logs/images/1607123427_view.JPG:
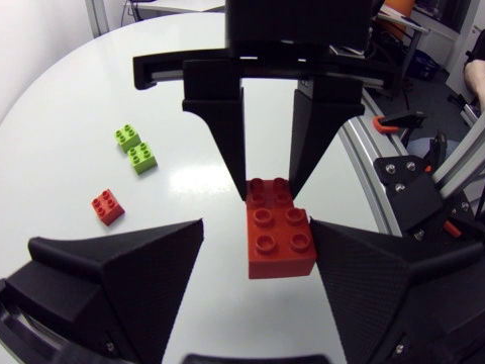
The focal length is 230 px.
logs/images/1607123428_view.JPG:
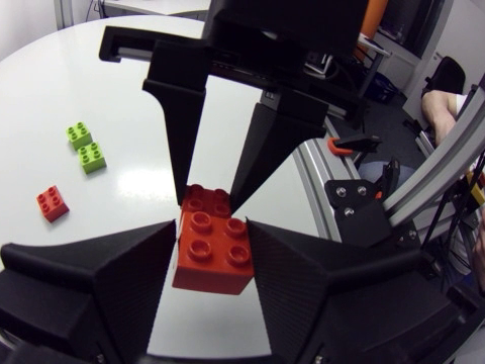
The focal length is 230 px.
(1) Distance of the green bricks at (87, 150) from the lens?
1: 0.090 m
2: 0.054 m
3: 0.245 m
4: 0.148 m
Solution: 3
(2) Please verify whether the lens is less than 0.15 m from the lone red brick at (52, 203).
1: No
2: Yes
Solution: 1
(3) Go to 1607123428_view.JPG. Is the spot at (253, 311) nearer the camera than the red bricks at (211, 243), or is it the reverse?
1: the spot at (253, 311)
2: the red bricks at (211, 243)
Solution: 2
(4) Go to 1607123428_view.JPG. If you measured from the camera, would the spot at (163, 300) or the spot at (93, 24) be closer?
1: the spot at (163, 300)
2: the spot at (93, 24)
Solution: 1
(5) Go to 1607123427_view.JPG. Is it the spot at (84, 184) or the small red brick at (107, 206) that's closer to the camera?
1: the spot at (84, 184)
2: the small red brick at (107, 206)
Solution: 2
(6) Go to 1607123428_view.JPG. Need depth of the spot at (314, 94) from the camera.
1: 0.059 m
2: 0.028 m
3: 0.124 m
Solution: 3
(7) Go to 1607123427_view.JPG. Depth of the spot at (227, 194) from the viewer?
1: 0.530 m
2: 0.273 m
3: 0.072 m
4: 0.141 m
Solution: 2
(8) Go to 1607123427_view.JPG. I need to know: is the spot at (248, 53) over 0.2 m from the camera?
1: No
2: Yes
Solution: 1
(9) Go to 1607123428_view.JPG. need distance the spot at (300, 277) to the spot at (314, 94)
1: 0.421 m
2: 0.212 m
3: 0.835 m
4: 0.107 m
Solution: 4
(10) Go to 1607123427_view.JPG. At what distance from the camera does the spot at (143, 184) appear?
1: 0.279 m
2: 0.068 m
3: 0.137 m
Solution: 1
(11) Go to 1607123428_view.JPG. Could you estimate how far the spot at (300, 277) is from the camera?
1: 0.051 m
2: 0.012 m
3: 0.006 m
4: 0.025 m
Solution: 1
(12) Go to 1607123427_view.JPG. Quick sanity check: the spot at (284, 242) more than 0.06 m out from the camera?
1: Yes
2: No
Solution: 1
